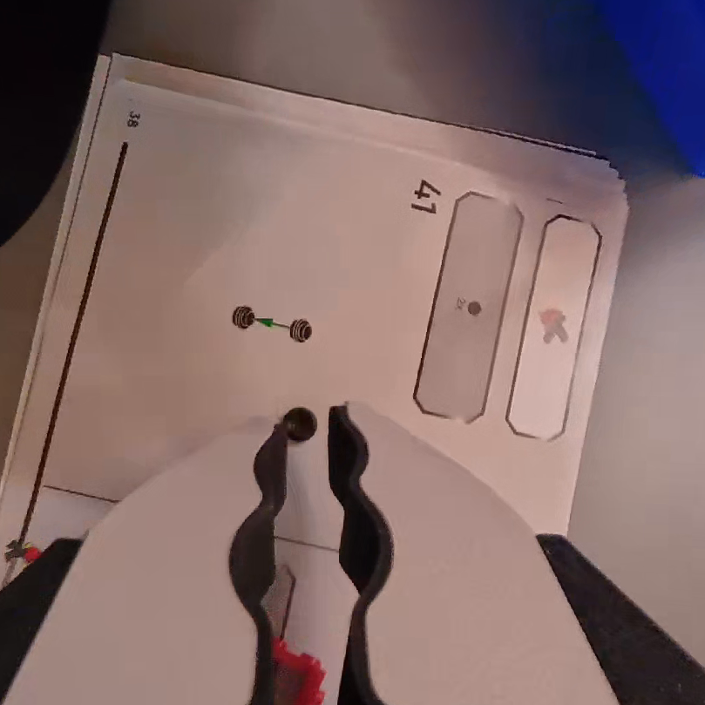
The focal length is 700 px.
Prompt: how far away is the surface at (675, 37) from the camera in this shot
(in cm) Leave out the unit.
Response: 15.5

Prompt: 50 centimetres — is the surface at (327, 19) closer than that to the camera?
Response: Yes.

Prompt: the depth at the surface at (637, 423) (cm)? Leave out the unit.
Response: 17.2

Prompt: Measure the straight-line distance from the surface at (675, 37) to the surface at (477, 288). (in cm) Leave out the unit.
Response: 6.1

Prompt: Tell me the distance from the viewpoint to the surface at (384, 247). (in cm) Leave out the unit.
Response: 17.8

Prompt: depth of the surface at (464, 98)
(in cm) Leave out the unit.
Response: 19.1

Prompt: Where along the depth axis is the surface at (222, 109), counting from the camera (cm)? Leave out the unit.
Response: 18.4

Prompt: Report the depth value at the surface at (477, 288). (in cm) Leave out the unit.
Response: 17.7

